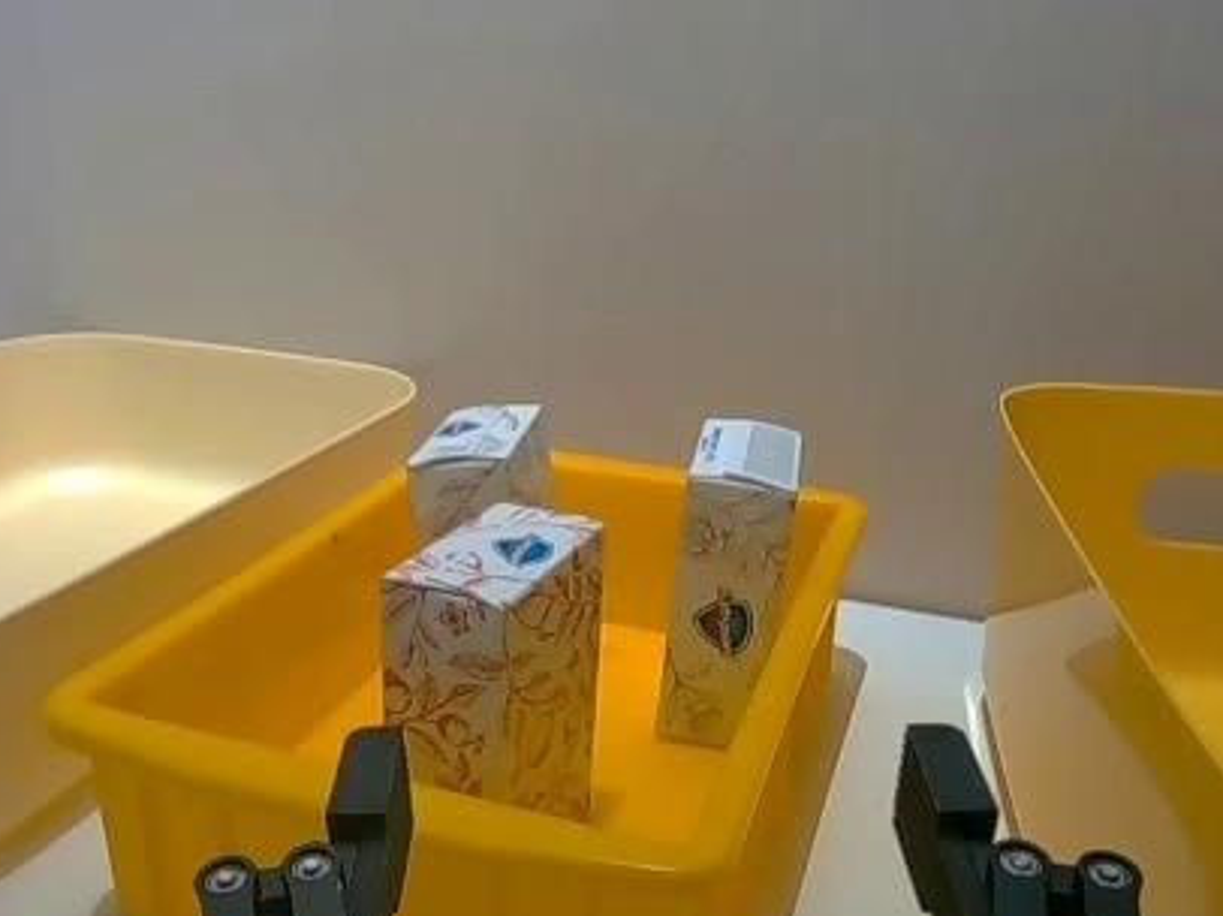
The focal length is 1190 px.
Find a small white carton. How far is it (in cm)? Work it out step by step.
Pixel: (742, 483)
Edge pixels: (709, 742), (751, 422)
Span in the image = √((751 - 709)² + (742 - 422)²) = 323 px
True span ≈ 11.0 cm
Distance from the camera = focal length · true span / span in the image = 1190 · 11.0 / 323 = 40.5 cm
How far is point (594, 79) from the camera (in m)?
0.49
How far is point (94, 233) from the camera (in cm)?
61.7
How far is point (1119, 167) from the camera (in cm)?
43.7
